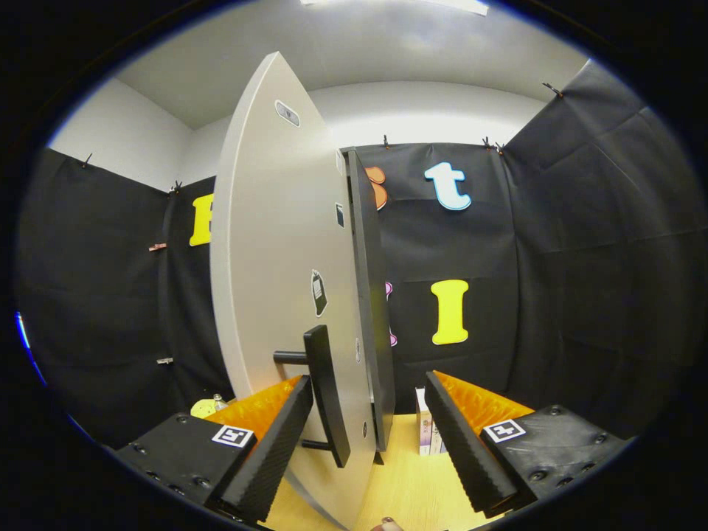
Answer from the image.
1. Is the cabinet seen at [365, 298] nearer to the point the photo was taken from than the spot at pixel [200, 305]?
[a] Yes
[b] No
a
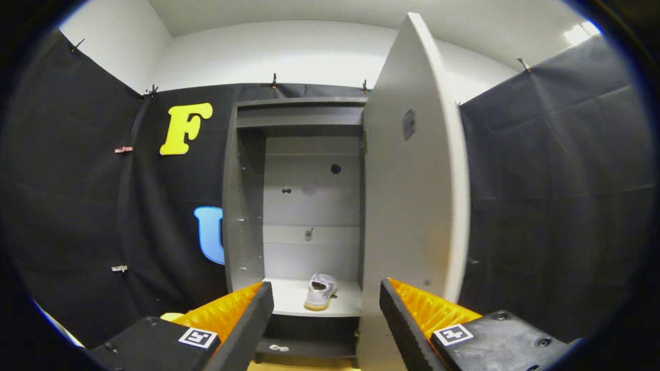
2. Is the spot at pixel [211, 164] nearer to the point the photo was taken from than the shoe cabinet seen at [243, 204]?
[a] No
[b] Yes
a
